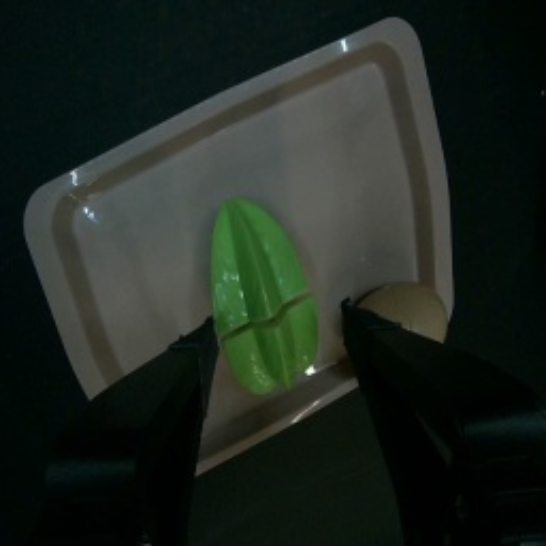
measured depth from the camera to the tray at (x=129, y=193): 17.1 cm
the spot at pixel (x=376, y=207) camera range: 19.2 cm
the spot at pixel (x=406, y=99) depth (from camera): 17.6 cm
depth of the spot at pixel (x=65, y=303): 16.9 cm
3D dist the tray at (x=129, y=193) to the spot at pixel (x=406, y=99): 15.0 cm
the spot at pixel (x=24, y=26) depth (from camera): 15.2 cm
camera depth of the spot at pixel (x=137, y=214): 17.4 cm
